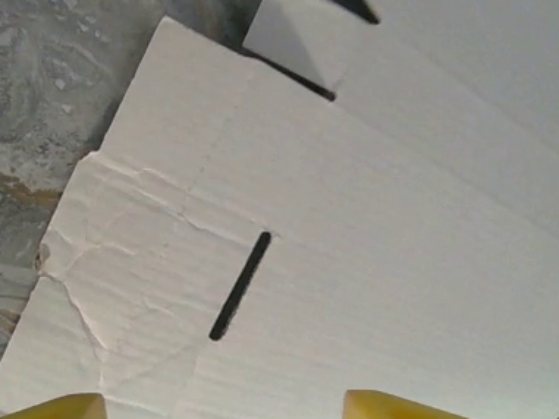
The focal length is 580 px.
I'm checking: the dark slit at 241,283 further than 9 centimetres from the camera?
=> Yes.
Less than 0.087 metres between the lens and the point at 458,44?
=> No.
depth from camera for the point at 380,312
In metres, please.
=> About 0.218 metres.
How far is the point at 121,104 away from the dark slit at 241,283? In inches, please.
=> About 2.7 inches.
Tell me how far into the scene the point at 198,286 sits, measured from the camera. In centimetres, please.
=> About 18.6 centimetres.
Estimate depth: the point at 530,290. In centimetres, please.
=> About 25.1 centimetres.
